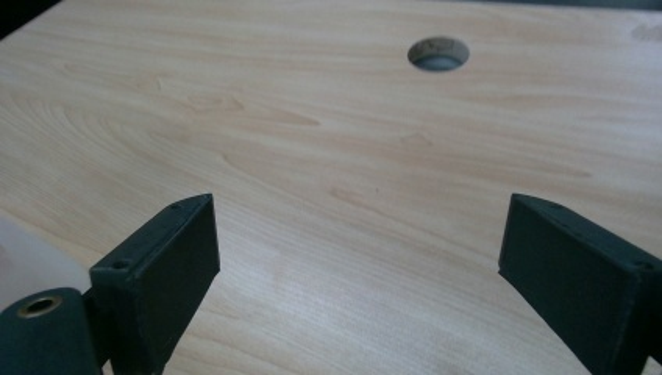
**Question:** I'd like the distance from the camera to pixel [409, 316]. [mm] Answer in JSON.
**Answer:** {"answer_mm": 168}

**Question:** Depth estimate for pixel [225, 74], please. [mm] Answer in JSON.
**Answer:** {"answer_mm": 316}

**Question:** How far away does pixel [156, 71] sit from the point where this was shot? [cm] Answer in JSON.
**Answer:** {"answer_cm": 34}

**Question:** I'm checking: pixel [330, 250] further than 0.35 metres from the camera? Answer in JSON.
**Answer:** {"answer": false}

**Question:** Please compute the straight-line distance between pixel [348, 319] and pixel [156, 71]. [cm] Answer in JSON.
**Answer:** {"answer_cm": 31}

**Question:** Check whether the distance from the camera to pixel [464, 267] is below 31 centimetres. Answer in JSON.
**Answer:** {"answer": true}

